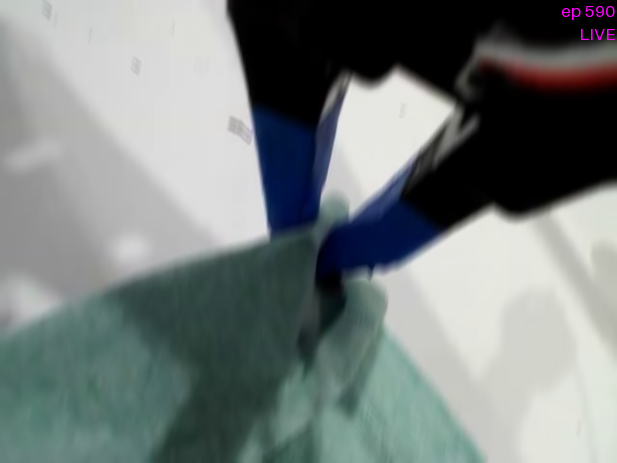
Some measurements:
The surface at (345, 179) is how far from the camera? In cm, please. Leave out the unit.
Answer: 21.2
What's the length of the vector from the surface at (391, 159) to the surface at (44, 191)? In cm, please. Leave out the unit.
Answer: 15.9
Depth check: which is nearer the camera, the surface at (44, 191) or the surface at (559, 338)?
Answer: surface at (44, 191)
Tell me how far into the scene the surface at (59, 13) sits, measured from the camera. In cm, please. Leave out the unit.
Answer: 17.5
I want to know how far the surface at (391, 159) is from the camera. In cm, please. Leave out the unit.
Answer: 24.0
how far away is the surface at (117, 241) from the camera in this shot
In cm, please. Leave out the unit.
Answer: 13.8
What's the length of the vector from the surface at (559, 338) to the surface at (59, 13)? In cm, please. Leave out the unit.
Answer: 25.7
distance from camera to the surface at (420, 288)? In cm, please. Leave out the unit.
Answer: 19.8
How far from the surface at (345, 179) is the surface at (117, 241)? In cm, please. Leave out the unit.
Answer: 10.6
